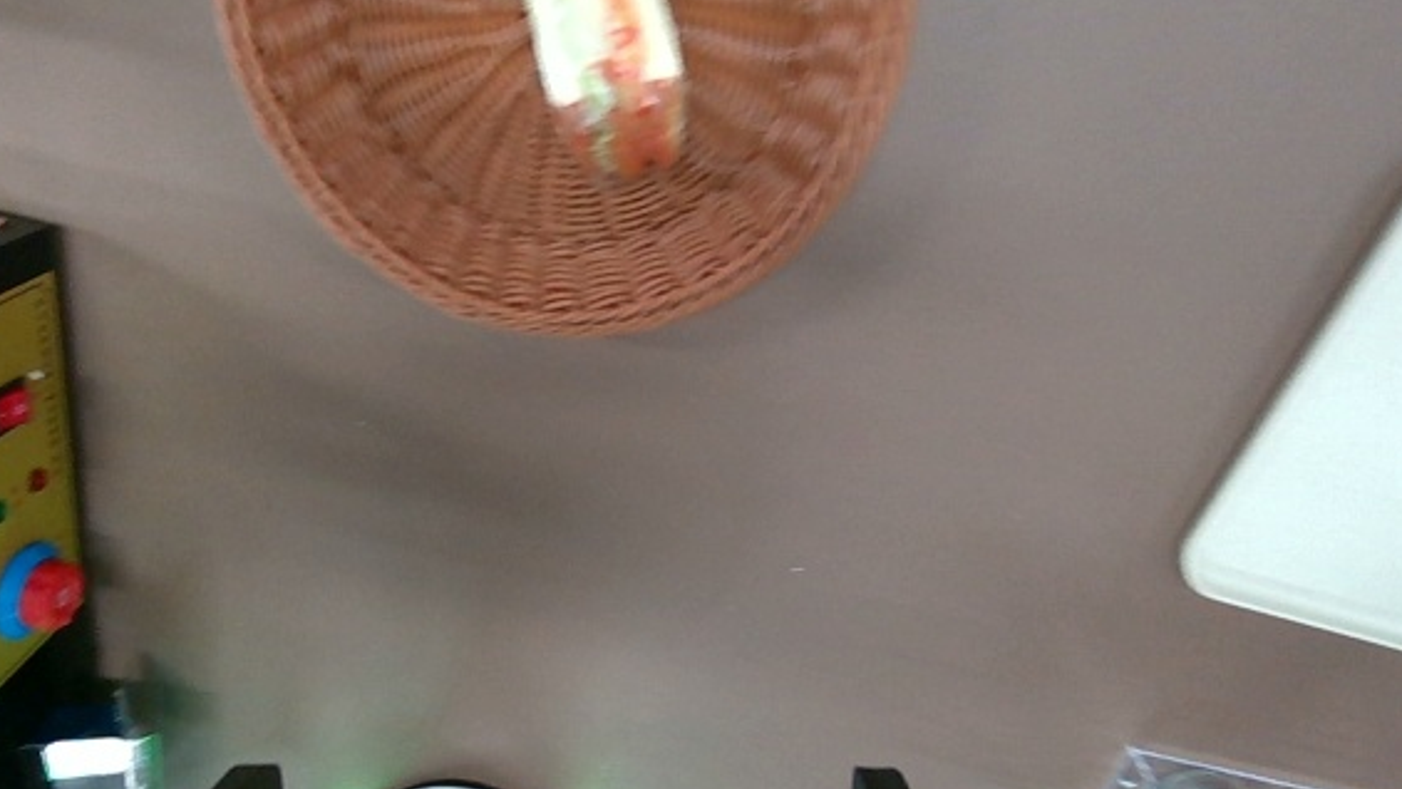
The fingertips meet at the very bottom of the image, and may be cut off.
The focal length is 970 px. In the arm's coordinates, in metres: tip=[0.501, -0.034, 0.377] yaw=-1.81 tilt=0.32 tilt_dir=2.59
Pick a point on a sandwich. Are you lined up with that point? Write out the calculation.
Sandwich: pixel (591, 13)
Where the gripper would land: (684, 265)
Offset right in the image ≈ -0.032 m
Offset up in the image ≈ 0.113 m
Image right, in the arm's axes = (cos(yaw), sin(yaw)) = (cos(-1.81), sin(-1.81)) = (-0.237, -0.972)
Image up, in the arm's axes = (-sin(yaw), cos(yaw)) = (0.972, -0.237)
Move = offset right * image right + offset up * image up = -0.032 * (-0.237, -0.972) + 0.113 * (0.972, -0.237) = (0.117, 0.004) m
New position = tip + move = (0.501, -0.034) + (0.117, 0.004) = (0.618, -0.030) m
Length of the move = sqrt(0.117^2 + 0.004^2) = 0.117 m
Lined up (within 0.02 m)? 0.117 >= 0.02, so no
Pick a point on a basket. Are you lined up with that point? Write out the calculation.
Basket: pixel (418, 236)
Where the gripper would land: (684, 265)
Offset right in the image ≈ -0.131 m
Offset up in the image ≈ 0.012 m
Image right, in the arm's axes = (cos(yaw), sin(yaw)) = (cos(-1.81), sin(-1.81)) = (-0.237, -0.972)
Image up, in the arm's axes = (-sin(yaw), cos(yaw)) = (0.972, -0.237)
Move = offset right * image right + offset up * image up = -0.131 * (-0.237, -0.972) + 0.012 * (0.972, -0.237) = (0.043, 0.124) m
New position = tip + move = (0.501, -0.034) + (0.043, 0.124) = (0.544, 0.090) m
Length of the move = sqrt(0.043^2 + 0.124^2) = 0.131 m
Lined up (within 0.02 m)? 0.131 >= 0.02, so no
